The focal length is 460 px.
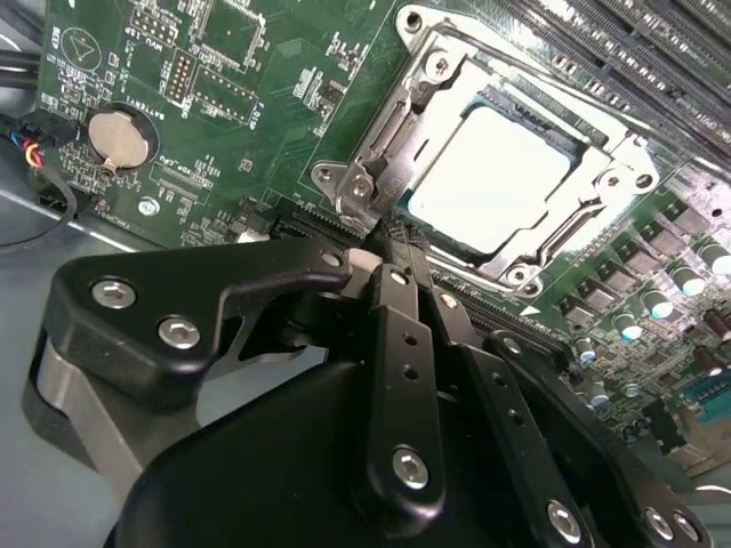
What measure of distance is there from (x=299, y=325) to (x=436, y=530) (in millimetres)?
57

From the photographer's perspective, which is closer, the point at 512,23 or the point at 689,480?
the point at 512,23

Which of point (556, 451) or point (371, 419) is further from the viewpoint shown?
point (556, 451)

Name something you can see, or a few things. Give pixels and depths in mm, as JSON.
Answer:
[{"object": "coin battery", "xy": [120, 137], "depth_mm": 150}, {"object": "cpu cover", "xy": [604, 147], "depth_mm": 146}, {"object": "metal locking lever", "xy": [496, 51], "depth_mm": 130}, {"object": "green motherboard", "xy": [264, 69], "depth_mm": 140}]

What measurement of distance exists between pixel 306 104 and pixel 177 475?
0.395ft

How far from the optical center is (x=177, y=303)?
7.5cm

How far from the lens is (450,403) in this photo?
9.1cm

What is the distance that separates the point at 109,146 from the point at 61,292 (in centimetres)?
10.5

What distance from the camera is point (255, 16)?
13.1 cm

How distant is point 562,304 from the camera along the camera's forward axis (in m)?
0.185

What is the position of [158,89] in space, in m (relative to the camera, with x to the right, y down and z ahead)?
(-0.067, -0.059, 0.146)

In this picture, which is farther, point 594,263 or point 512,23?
point 594,263

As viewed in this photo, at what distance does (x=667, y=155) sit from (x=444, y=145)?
0.244 feet

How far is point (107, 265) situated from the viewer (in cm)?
7.5

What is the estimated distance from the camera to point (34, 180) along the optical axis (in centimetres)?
16.6

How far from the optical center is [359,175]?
0.153 m

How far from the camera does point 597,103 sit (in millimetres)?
138

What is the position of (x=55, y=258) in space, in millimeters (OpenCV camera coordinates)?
(-108, -5, 158)
